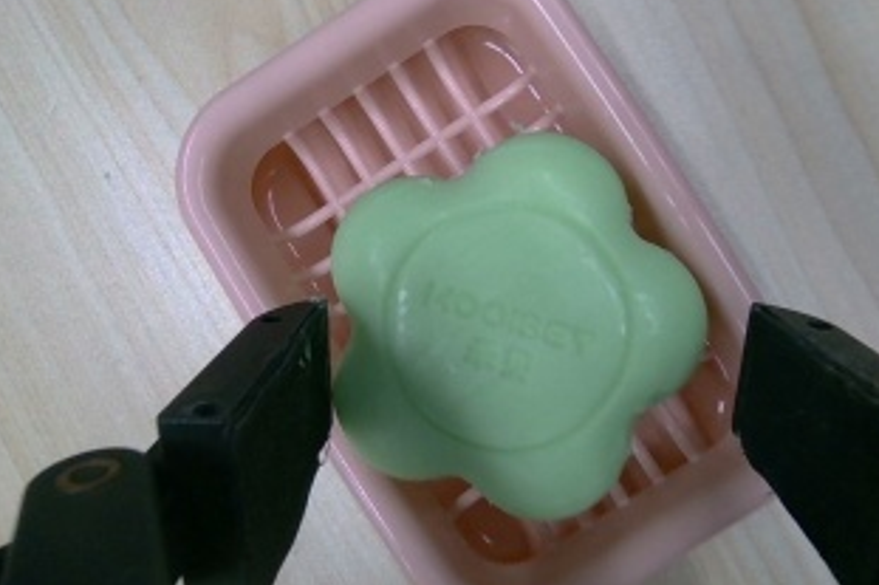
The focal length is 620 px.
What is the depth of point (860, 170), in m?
0.144
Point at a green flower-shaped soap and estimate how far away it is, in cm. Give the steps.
Position in the image: (518, 320)
Edge pixels: (391, 181), (615, 483)
Apparent size = sqrt((615 - 391)^2 + (483 - 181)^2) = 376 px
Actual size ≈ 6.1 cm
Distance = focal length * actual size / apparent size = 620 * 6.1 / 376 = 10.1 cm
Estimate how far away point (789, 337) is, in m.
0.082
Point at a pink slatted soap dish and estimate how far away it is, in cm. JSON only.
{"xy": [241, 117], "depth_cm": 11.8}
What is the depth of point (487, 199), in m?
0.097
